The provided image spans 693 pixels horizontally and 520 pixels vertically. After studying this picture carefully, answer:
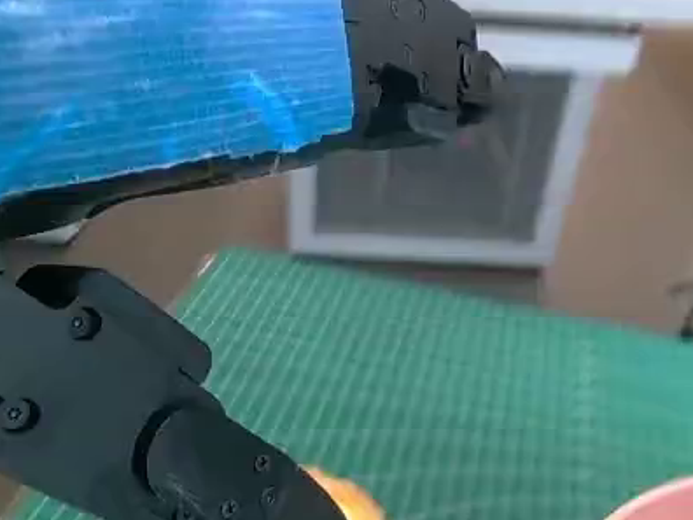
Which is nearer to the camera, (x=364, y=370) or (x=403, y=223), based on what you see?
(x=364, y=370)

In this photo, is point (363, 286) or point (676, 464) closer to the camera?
point (676, 464)

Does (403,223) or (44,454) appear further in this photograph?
(403,223)

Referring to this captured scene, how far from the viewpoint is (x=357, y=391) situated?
0.404 meters

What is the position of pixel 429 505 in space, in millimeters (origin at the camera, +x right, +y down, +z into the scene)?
(42, 123, 343)

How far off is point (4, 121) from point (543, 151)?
1517 mm

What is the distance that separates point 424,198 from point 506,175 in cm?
19.0

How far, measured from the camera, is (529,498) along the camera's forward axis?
1.145 feet

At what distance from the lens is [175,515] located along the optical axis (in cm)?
9.2

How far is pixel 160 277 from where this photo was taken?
1.513 metres

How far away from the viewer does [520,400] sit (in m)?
0.406

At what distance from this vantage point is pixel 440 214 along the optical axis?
1.588 meters

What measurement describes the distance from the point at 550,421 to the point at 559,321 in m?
0.094

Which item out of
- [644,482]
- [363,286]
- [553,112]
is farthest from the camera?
[553,112]

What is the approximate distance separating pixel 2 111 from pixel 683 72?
3228 millimetres

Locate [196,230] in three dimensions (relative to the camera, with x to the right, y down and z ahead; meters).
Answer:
(-0.363, -0.072, 1.679)

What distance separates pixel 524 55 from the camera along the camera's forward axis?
1.041 m

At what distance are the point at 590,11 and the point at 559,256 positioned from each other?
2.671 feet

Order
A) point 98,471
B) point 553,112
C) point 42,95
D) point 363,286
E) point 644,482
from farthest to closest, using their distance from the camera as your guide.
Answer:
1. point 553,112
2. point 363,286
3. point 644,482
4. point 98,471
5. point 42,95

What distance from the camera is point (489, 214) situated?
158.4 centimetres

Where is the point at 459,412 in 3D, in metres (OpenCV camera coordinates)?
(0.065, 0.088, 0.396)

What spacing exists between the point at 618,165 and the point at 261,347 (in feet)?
6.391

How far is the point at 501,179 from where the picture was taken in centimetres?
153.5
